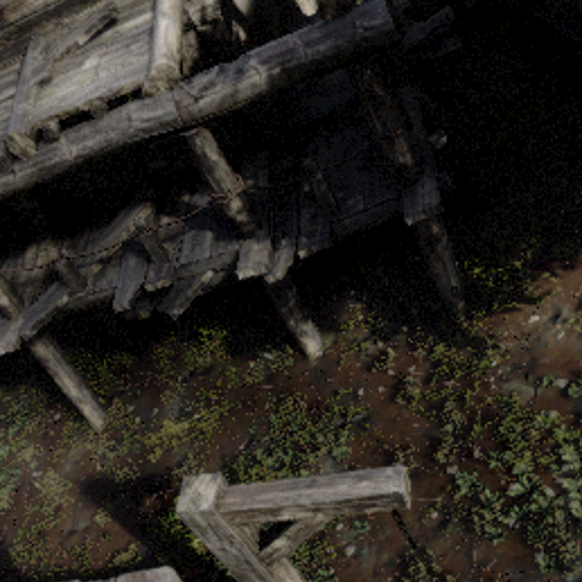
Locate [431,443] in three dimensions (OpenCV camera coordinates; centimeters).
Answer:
(192, 215, 1005)

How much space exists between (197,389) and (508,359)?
17.6ft

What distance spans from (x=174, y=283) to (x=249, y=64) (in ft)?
10.9

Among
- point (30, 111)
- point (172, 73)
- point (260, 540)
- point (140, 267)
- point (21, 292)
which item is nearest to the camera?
point (260, 540)

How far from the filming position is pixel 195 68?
11.6 m

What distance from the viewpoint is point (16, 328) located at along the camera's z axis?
11303 mm

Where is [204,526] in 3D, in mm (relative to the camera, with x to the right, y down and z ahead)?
(-606, 1627, 4805)

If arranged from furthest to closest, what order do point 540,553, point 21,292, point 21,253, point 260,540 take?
point 21,253 > point 21,292 > point 540,553 > point 260,540

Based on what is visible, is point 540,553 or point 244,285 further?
point 244,285

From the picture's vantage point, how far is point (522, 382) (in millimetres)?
10172

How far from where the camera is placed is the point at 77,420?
1338 cm

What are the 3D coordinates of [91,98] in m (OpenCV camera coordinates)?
(-2.74, -2.57, 9.80)

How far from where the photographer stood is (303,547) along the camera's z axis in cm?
967

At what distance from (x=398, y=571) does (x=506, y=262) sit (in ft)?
16.7

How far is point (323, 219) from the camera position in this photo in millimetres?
10550

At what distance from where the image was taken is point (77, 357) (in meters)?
14.0

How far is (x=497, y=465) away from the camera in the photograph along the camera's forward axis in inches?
371

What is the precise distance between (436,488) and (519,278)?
149 inches

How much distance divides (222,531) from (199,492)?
0.32 meters

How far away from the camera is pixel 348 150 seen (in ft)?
37.8

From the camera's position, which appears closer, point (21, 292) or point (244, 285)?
point (21, 292)

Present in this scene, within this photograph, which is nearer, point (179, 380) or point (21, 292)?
point (21, 292)

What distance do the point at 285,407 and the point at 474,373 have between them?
9.84 ft
